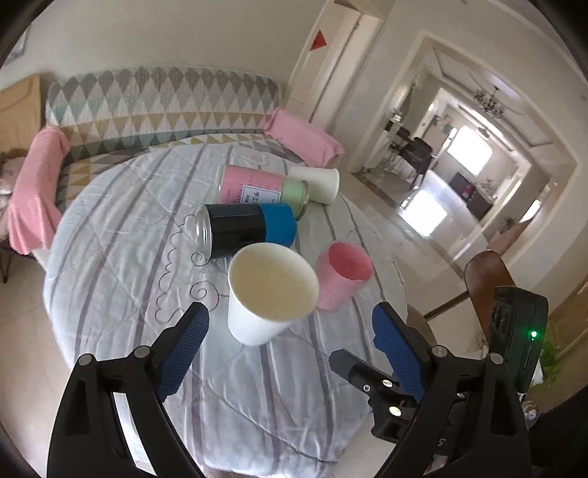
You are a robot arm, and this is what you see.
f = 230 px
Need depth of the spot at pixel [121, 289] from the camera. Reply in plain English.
About 18.7 cm from the camera.
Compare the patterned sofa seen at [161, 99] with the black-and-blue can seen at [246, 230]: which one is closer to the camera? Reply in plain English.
That's the black-and-blue can.
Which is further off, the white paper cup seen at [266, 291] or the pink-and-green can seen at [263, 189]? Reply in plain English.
The pink-and-green can is further away.
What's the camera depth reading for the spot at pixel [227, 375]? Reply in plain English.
Maybe 17.6 cm.
